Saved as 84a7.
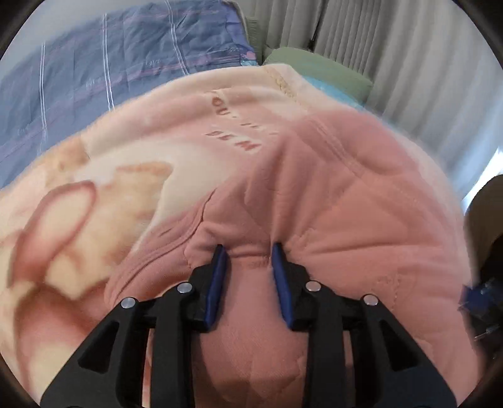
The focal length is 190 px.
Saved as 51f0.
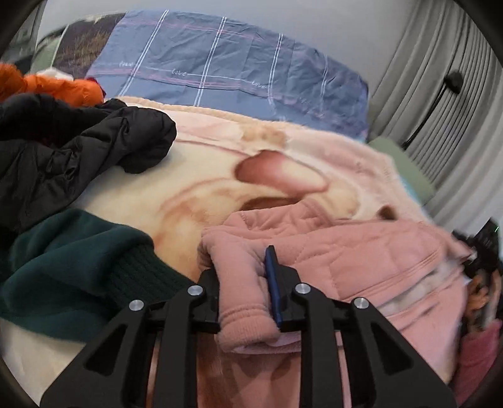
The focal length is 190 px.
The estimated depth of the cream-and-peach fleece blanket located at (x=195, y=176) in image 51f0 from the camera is 9.8 inches.
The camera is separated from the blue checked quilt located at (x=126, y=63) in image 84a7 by 18.6 inches.
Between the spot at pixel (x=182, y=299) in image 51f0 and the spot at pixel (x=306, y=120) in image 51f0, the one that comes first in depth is the spot at pixel (x=182, y=299) in image 51f0.
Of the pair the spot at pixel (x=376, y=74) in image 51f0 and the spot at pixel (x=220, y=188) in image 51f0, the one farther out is the spot at pixel (x=376, y=74) in image 51f0.
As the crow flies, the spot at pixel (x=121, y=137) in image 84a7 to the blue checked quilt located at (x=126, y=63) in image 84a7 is 20.8 inches.
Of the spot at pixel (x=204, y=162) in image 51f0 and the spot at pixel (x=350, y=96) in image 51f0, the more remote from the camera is the spot at pixel (x=350, y=96) in image 51f0.
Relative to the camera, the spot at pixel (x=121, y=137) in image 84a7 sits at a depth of 10.6 inches.
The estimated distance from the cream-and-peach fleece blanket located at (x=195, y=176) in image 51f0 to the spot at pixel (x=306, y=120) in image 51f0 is 29.5 inches.
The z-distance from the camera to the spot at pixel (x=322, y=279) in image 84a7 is 3.9 inches.
